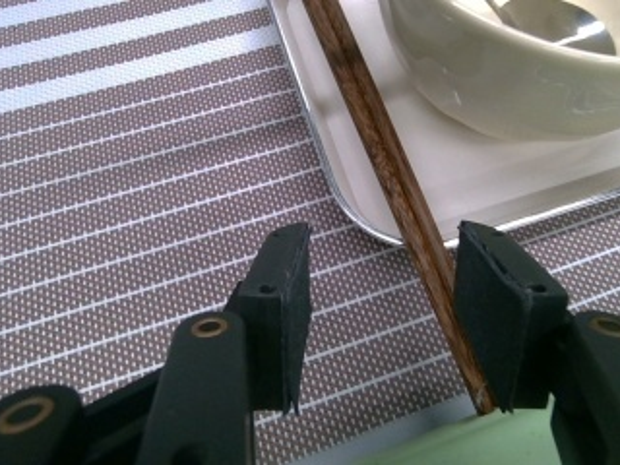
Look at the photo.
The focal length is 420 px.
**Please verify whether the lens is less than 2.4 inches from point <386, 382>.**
no

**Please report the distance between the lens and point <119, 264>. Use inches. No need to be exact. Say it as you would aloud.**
six inches

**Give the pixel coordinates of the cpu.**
not in frame

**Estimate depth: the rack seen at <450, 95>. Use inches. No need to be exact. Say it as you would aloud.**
rack not found

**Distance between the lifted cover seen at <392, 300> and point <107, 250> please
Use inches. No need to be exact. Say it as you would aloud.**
can't see any lifted cover

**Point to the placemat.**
<95, 194>

